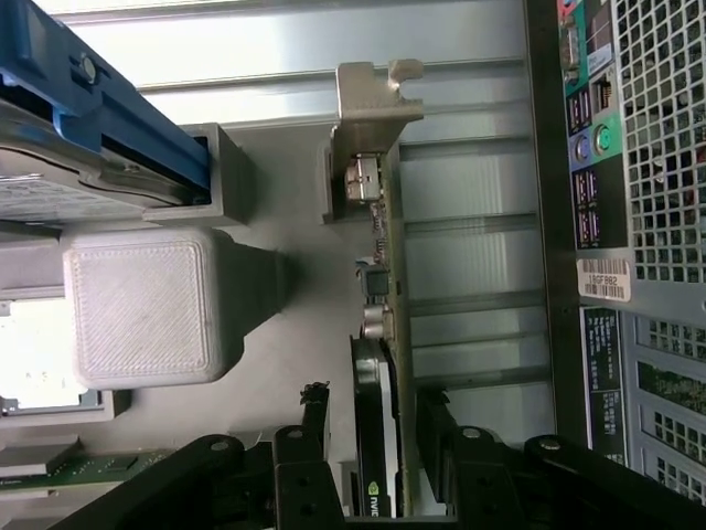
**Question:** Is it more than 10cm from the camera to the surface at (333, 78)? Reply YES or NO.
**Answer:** YES

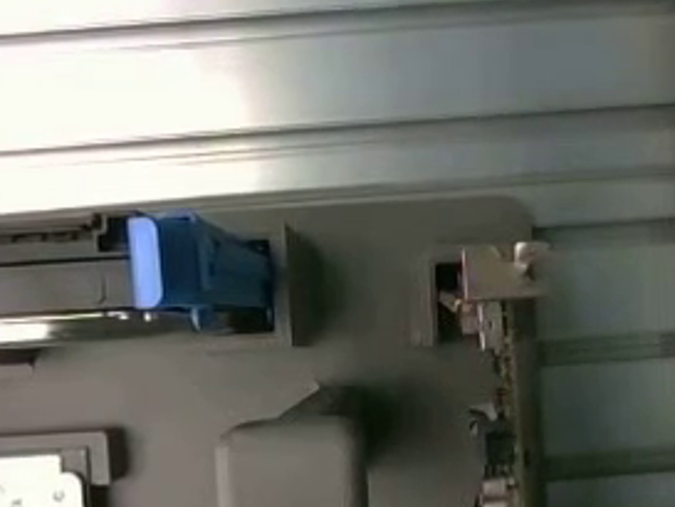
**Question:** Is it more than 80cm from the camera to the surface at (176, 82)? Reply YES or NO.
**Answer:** NO

